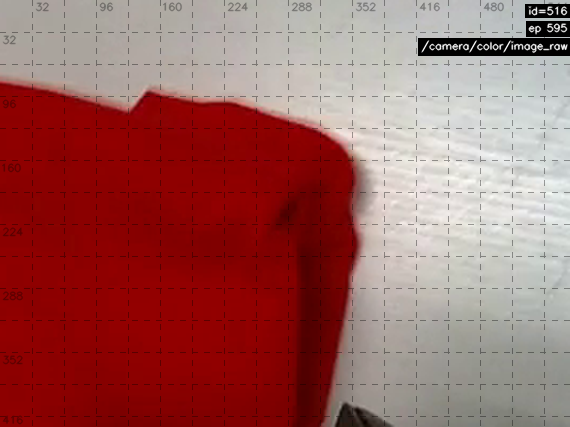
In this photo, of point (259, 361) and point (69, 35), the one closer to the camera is point (259, 361).
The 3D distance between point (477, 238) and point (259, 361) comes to seven centimetres.
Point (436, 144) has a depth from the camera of twenty-six centimetres.
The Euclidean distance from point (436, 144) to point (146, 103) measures nine centimetres.
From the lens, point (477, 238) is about twenty-five centimetres away.
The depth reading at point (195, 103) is twenty-seven centimetres.
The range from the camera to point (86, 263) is twenty-six centimetres.
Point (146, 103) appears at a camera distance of twenty-seven centimetres.
